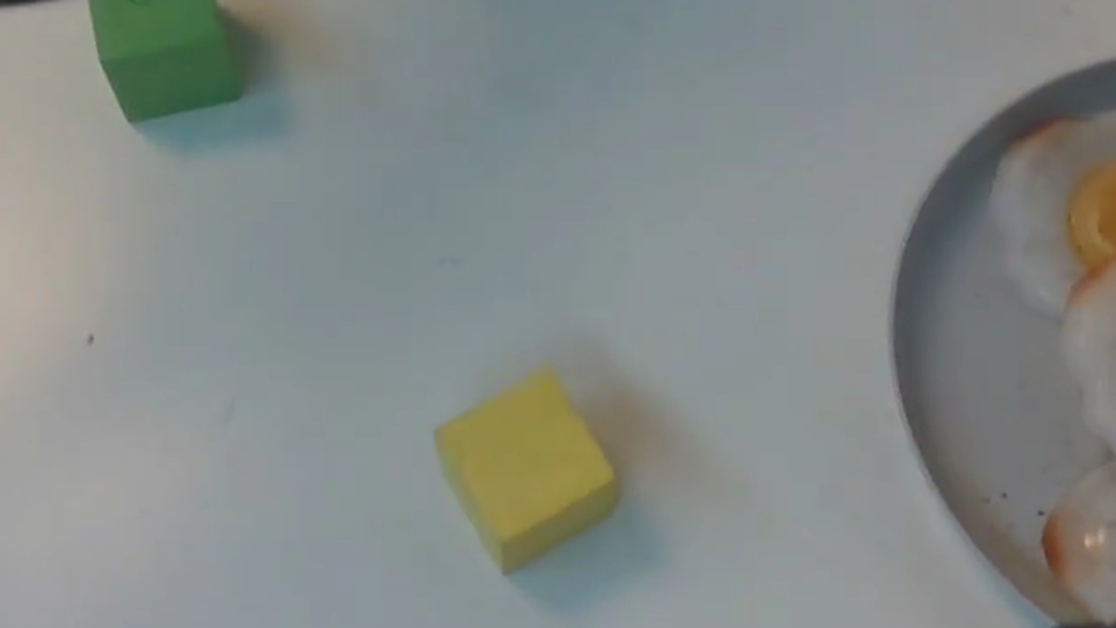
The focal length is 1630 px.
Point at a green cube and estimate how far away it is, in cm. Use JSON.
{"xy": [168, 58], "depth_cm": 47.3}
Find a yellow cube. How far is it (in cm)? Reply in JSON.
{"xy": [530, 470], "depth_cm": 41.6}
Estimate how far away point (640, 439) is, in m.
0.46
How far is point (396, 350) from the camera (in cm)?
46.7
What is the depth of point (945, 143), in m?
0.49
